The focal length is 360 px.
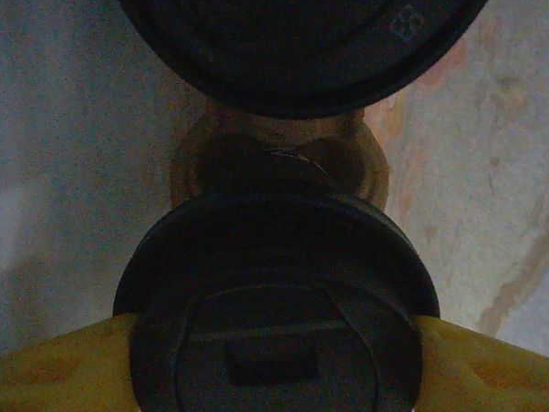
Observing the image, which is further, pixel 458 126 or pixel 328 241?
pixel 458 126

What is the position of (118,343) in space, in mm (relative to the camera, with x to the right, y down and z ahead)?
(-34, 30, 76)

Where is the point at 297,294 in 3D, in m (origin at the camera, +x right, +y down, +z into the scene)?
(0.005, 0.018, 0.071)

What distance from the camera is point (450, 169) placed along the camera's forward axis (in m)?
0.129

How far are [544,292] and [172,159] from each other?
0.144 m

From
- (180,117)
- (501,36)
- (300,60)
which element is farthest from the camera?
(180,117)

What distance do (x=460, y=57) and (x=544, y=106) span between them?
0.038 meters

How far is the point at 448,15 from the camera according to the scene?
0.072m

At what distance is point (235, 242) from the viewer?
0.258 feet

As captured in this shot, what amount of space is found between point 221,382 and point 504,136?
4.11 inches

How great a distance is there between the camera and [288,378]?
7.9 centimetres

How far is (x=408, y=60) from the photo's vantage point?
77mm

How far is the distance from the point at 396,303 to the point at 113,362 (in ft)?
0.200

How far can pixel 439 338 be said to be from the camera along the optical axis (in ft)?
0.255

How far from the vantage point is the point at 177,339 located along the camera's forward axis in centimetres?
7.4

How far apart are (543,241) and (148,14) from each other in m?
0.112

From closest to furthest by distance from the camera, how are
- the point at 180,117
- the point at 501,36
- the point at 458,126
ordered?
1. the point at 501,36
2. the point at 458,126
3. the point at 180,117

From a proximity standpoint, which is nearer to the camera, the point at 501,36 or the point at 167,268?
the point at 167,268

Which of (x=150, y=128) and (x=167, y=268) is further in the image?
(x=150, y=128)

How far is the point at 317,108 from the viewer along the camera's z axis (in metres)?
0.084

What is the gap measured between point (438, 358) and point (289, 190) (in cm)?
4.8

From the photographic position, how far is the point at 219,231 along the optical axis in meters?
0.083

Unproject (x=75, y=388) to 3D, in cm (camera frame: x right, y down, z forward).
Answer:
(-3.5, 3.2, 6.1)
